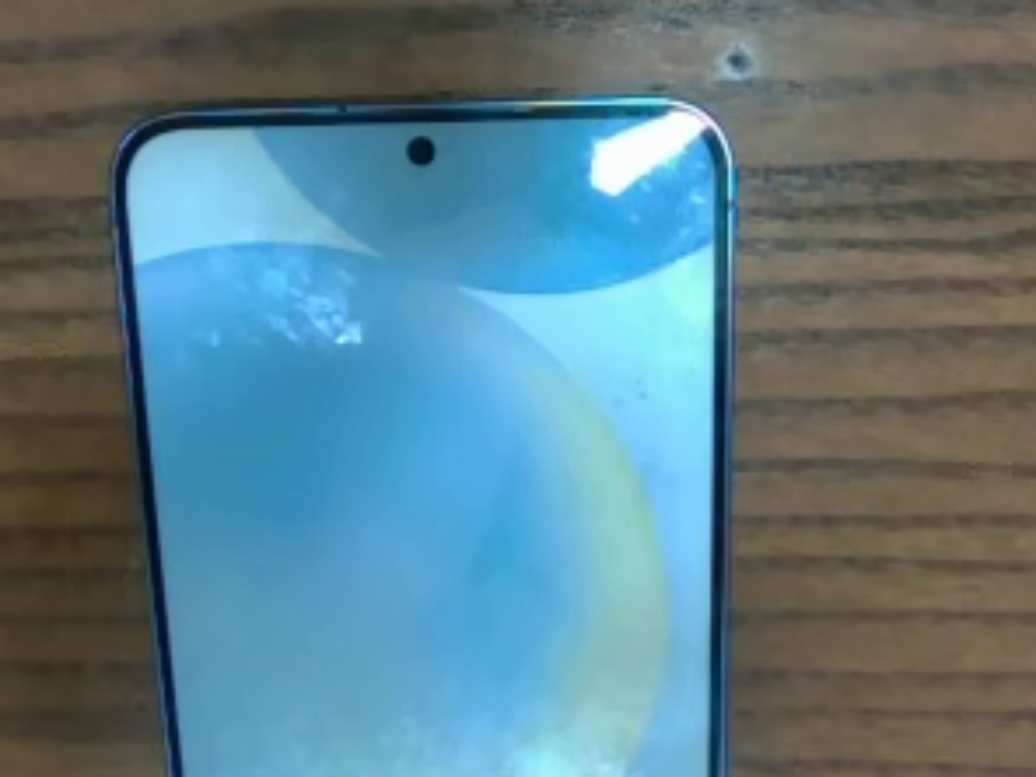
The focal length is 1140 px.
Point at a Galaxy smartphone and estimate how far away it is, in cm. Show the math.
Location: (428, 621)
Edges: (152, 586), (726, 586)
Size in pixels = 726 − 152 = 574 px
Physical size ≈ 7.4 cm
Distance = focal length × physical size ÷ size in pixels = 1140 × 7.4 ÷ 574 = 14.7 cm
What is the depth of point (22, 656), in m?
0.156
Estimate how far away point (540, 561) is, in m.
0.148
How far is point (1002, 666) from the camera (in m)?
0.164
